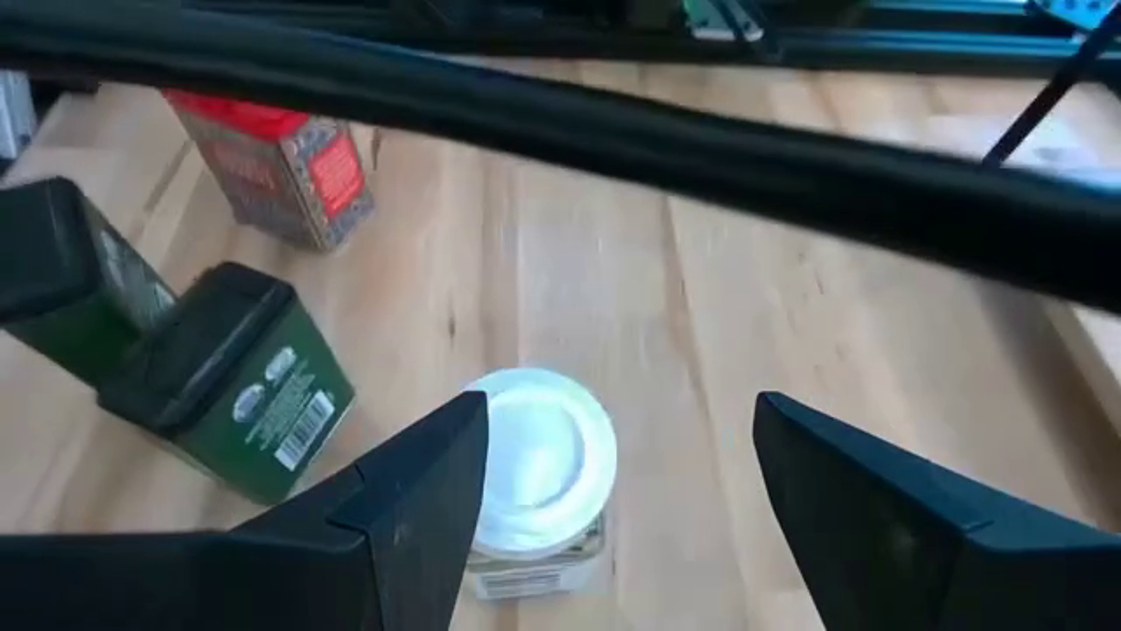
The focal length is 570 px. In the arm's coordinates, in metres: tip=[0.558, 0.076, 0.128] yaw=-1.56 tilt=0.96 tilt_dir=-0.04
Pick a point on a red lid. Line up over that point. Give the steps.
Red lid: at (258, 123)
Spot straight below the gripper: (572, 561)
Gap right in the picture ≈ -0.131 m
Gap up in the picture ≈ 0.144 m
Picture right, in the arm's axes = (cos(yaw), sin(yaw)) = (cos(-1.56), sin(-1.56)) = (0.011, -1.000)
Picture up, in the arm's axes = (-sin(yaw), cos(yaw)) = (1.000, 0.011)
Move = gap right × picture right + gap up × picture up = -0.131 × (0.011, -1.000) + 0.144 × (1.000, 0.011) = (0.143, 0.133) m
Goal = tip + move = (0.558, 0.076) + (0.143, 0.133) = (0.701, 0.209) m
Length of the move = √(0.143² + 0.133²) = 0.195 m
Lined up to begin with (within 0.02 m)? 0.195 ≥ 0.02, so no
